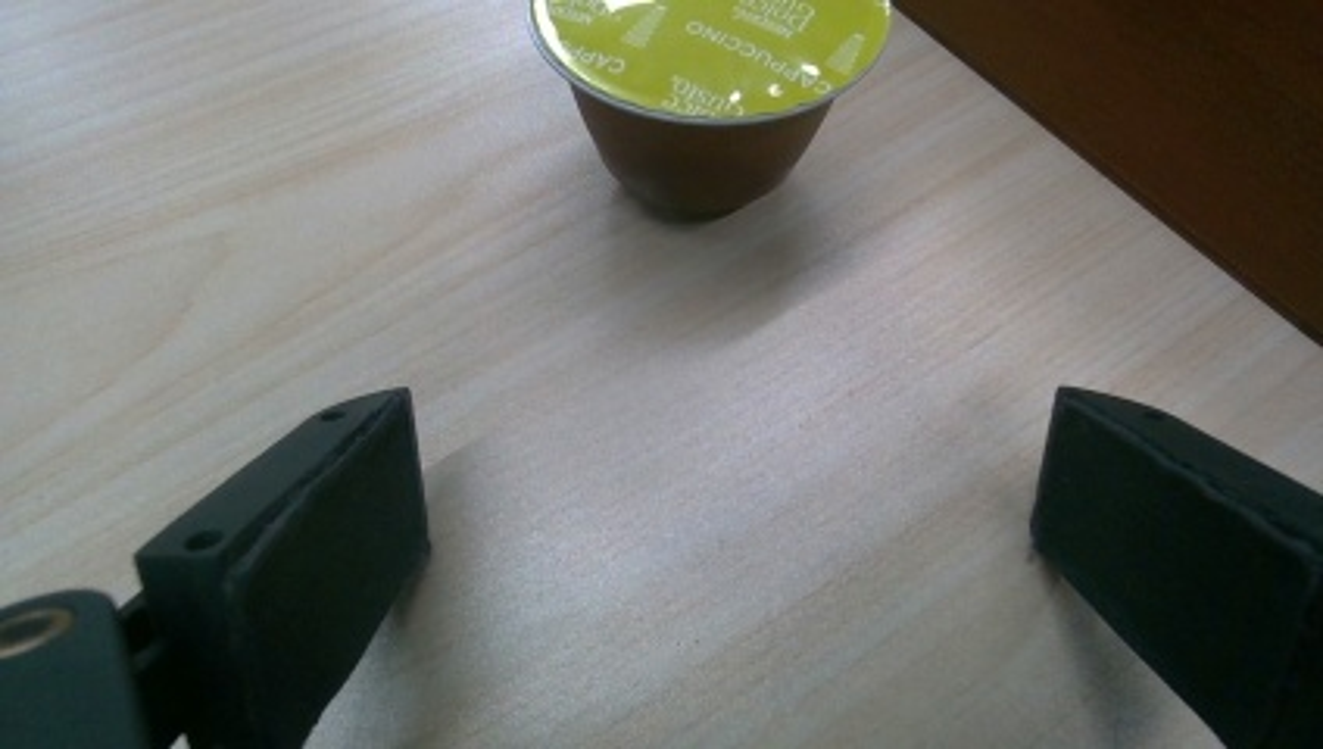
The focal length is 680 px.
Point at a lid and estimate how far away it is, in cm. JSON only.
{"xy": [681, 57], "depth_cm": 10.1}
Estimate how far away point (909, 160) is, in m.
0.14
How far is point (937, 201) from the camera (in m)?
0.14
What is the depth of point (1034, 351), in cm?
12.0
